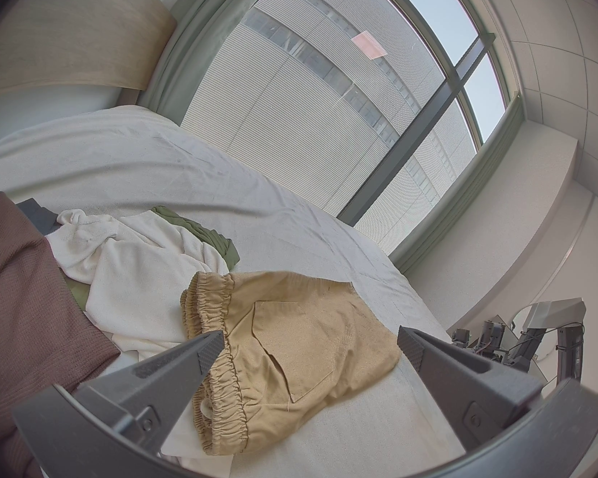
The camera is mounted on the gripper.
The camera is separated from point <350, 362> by 260 mm.
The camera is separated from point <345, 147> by 1229 mm.
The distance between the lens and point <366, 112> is 1113 mm.
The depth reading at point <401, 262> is 1743 mm.
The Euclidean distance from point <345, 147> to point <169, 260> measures 1331 mm.
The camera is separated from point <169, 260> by 196 mm.
